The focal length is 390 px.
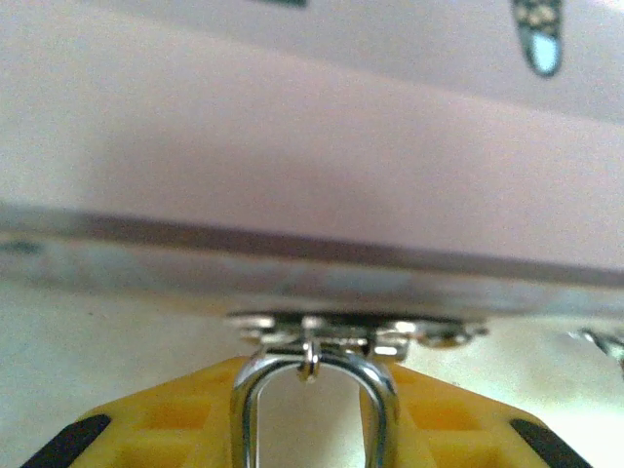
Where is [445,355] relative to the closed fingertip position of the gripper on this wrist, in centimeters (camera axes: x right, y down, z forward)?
(4.3, 0.3, 2.6)

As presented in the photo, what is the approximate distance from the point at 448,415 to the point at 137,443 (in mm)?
54

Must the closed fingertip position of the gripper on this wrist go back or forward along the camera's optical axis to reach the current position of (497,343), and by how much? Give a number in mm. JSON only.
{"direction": "forward", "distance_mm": 32}

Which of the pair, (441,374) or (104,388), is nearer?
(104,388)

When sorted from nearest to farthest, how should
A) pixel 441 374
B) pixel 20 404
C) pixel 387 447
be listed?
pixel 387 447
pixel 20 404
pixel 441 374

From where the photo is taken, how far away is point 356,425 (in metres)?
0.109

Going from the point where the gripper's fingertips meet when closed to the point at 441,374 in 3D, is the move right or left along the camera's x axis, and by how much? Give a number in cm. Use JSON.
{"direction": "right", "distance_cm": 4.1}

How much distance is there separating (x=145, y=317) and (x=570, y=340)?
14.0 centimetres

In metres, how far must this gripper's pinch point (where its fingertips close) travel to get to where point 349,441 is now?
0.029

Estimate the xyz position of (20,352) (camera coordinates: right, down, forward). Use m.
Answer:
(-0.068, 0.027, 0.090)

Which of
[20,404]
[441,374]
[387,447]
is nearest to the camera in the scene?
[387,447]

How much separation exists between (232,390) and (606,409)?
13.7 centimetres

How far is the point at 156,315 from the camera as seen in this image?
0.327 ft

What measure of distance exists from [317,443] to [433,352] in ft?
0.145

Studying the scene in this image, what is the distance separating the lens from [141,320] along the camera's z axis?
9.8 cm

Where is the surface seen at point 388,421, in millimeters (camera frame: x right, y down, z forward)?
(14, 32, 66)

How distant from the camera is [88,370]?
0.093 metres

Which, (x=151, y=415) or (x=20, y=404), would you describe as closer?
(x=151, y=415)

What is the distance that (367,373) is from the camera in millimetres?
76

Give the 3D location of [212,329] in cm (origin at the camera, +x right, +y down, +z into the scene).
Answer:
(-2.5, 2.5, 10.3)

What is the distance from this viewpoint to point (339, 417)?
0.108 m

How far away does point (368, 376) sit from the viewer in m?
0.076

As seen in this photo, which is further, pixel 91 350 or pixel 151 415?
pixel 91 350

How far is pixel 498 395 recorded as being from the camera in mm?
123

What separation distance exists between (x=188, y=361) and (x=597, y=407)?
5.45 inches

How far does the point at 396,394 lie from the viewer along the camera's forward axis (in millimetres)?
72

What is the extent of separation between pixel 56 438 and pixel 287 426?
6.0cm
